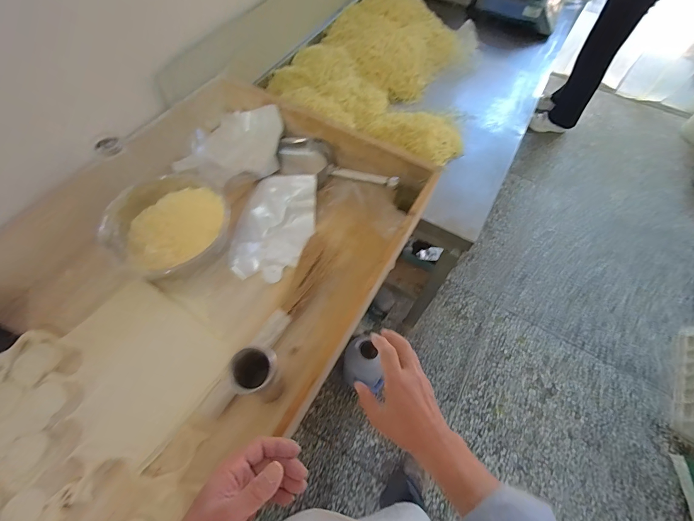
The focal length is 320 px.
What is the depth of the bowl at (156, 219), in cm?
69.6
